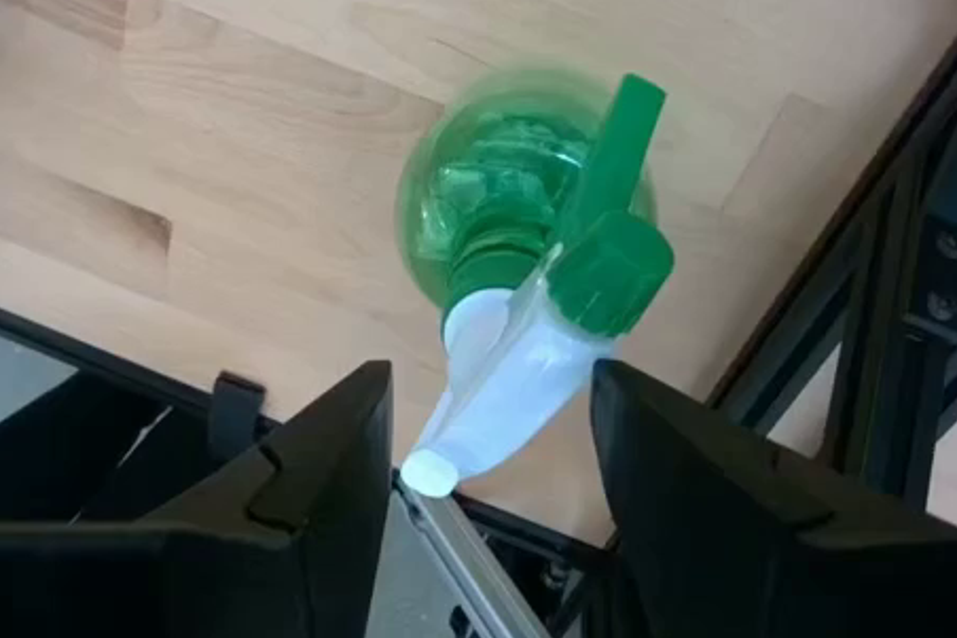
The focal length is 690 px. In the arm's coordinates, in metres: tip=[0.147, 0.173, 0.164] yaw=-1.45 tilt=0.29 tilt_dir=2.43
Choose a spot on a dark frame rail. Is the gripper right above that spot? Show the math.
Dark frame rail: pixel (928, 246)
Where the gripper would land: (550, 82)
Gap right in the picture ≈ 0.118 m
Gap up in the picture ≈ -0.026 m
Picture right, in the arm's axes = (cos(yaw), sin(yaw)) = (cos(-1.45), sin(-1.45)) = (0.121, -0.993)
Picture up, in the arm's axes = (-sin(yaw), cos(yaw)) = (0.993, 0.121)
Move = gap right · picture right + gap up · picture up = 0.118 · (0.121, -0.993) + (-0.026) · (0.993, 0.121) = (-0.012, -0.120) m
New position = tip + move = (0.147, 0.173) + (-0.012, -0.120) = (0.135, 0.053) m
Distance to move = √((-0.012)² + (-0.120)²) = 0.121 m
Lined up (within 0.02 m)? 0.121 ≥ 0.02, so no
